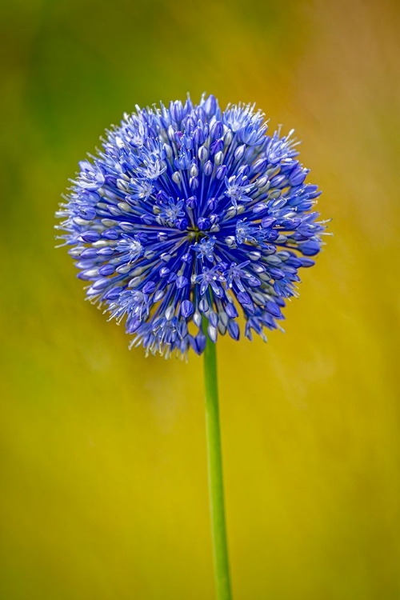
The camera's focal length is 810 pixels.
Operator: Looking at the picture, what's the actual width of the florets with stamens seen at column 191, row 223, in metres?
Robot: Approximately 0.047 metres.
